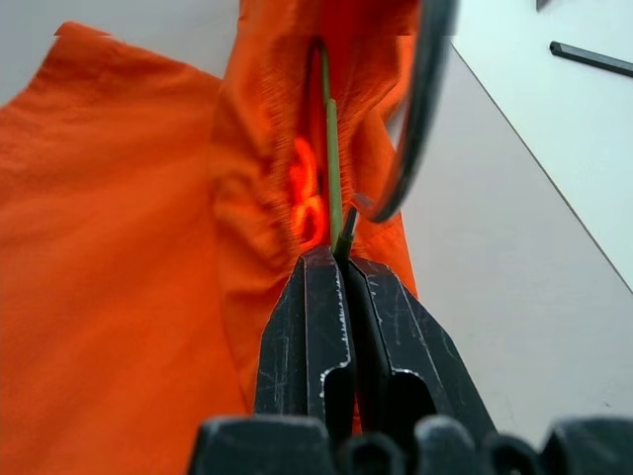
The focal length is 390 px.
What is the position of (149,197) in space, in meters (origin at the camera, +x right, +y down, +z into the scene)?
(-0.085, -0.021, 0.206)

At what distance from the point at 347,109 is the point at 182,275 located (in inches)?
4.26

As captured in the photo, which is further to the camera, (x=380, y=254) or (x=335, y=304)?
(x=380, y=254)

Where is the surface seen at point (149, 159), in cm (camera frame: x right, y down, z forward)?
(-9.0, -4.2, 21.6)

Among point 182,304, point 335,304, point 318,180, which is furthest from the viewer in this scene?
point 182,304

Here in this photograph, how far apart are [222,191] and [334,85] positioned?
6.2 cm

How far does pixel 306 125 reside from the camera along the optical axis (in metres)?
0.146

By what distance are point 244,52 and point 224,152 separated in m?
0.041

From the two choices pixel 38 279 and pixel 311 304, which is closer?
pixel 311 304

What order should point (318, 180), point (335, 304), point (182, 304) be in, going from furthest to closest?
point (182, 304) → point (318, 180) → point (335, 304)

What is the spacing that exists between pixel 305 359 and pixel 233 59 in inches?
5.49

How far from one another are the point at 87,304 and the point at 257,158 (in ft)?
0.331

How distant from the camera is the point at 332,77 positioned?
0.145 m

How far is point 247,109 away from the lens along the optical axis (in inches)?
5.83

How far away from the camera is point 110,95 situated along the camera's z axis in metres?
0.226

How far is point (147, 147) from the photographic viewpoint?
21.9 cm

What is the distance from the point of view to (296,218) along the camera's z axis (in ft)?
0.429

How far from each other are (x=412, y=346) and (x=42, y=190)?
0.662ft

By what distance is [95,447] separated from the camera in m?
0.153

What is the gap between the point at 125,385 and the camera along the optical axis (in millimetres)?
161

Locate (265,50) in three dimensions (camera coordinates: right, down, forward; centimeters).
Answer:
(-1.7, -6.7, 14.2)

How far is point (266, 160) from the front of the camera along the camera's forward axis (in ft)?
0.472

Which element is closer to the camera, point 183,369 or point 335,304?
point 335,304
